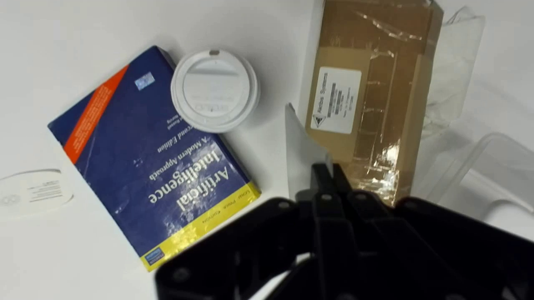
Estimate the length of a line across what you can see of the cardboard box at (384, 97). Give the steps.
Actual span: about 14.4 cm
Endpoints: (311, 84), (425, 105)
Span in the image = sqrt((425 - 311)^2 + (105 - 84)^2) = 116 px
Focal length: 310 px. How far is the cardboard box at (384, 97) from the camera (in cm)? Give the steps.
Depth = focal length * actual span / span in the image = 310 * 14.4 / 116 = 38.5 cm
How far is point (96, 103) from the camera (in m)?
0.398
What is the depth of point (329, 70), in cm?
37.3
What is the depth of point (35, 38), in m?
0.441
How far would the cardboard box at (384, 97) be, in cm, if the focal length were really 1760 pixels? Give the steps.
Depth = focal length * actual span / span in the image = 1760 * 14.4 / 116 = 218.5 cm
